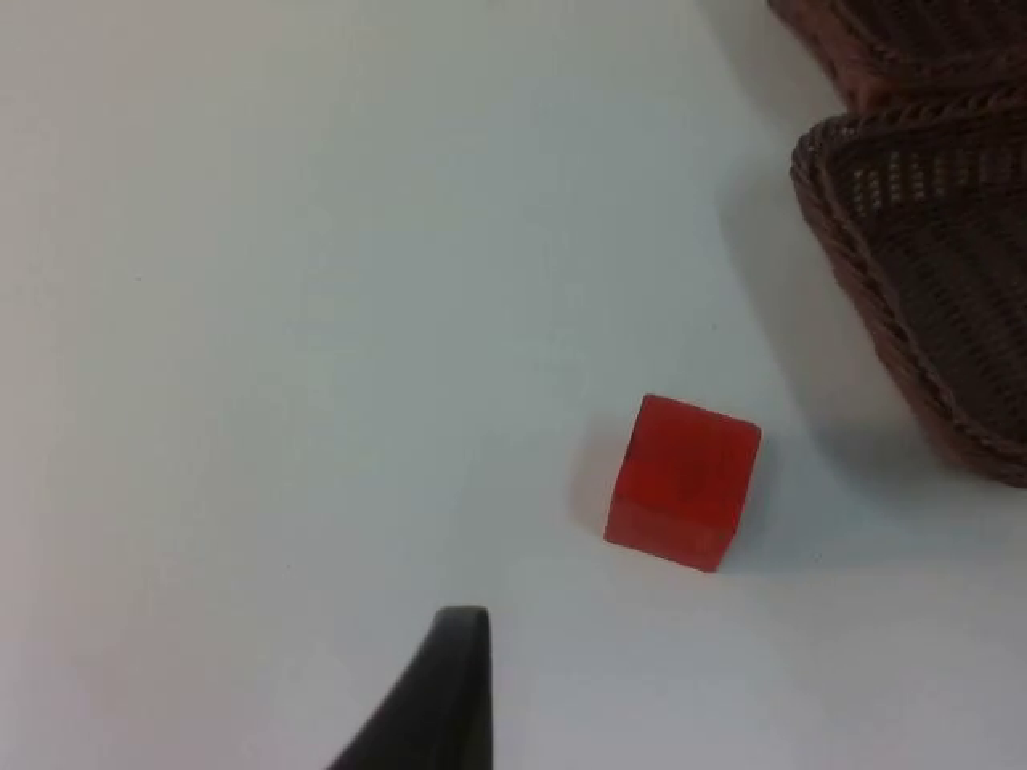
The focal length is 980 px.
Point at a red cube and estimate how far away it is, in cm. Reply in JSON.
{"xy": [686, 472], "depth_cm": 38.6}
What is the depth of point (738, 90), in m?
0.559
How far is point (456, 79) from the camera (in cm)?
56.5
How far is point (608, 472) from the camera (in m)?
0.441
